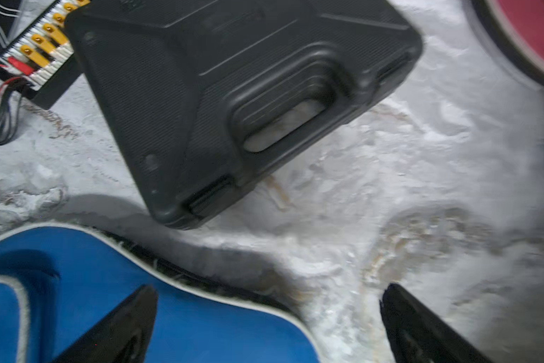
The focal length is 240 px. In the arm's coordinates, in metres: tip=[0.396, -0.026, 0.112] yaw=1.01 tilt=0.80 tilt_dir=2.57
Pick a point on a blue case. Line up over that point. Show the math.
Blue case: at (213, 333)
Going straight down, the gripper lands at: (272, 280)
Gap right in the image ~ -0.036 m
Gap up in the image ~ -0.025 m
Image right, in the arm's axes = (cos(yaw), sin(yaw)) = (cos(1.01), sin(1.01)) = (0.532, 0.847)
Image up, in the arm's axes = (-sin(yaw), cos(yaw)) = (-0.847, 0.532)
Move = gap right * image right + gap up * image up = -0.036 * (0.532, 0.847) + (-0.025) * (-0.847, 0.532) = (0.002, -0.044) m
Goal = tip + move = (0.396, -0.026) + (0.002, -0.044) = (0.398, -0.070) m
Distance to move = sqrt(0.002**2 + (-0.044)**2) = 0.044 m
Lined up to begin with (within 0.02 m)? 0.044 >= 0.02, so no
